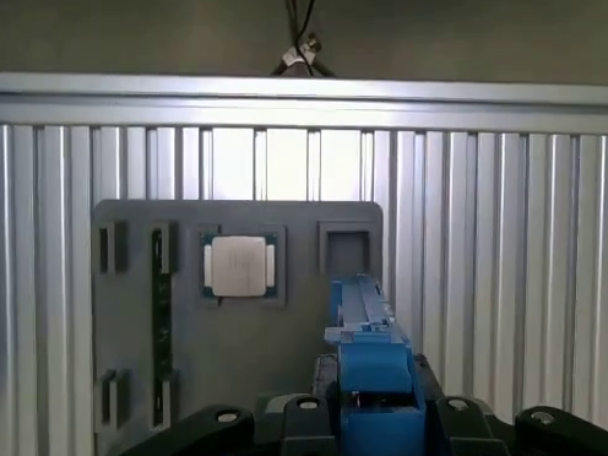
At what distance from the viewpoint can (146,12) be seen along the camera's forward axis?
1165 millimetres

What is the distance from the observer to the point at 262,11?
3.811 feet

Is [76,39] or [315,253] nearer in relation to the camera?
[315,253]

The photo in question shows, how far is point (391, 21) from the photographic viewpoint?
3.789ft

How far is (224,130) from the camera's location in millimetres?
356

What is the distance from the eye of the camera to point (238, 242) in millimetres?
339

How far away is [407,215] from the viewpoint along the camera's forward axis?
0.357 meters

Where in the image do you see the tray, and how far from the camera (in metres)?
(237, 327), 0.355 metres

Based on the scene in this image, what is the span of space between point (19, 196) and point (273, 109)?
0.194m

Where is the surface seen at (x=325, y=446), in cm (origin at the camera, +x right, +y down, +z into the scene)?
(0.4, 4.0, 8.7)

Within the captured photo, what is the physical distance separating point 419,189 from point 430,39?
0.936 metres

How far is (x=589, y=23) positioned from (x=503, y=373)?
3.797 ft

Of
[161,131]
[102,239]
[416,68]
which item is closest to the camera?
[102,239]

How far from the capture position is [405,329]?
0.361 m

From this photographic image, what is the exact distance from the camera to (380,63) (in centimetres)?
115.8

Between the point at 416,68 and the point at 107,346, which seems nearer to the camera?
the point at 107,346

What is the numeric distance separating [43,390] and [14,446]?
47 mm

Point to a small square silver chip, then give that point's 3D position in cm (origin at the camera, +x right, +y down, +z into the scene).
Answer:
(237,264), at (-4.6, 2.5, 33.9)

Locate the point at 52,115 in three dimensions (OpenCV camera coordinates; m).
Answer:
(-0.180, -0.081, 0.355)
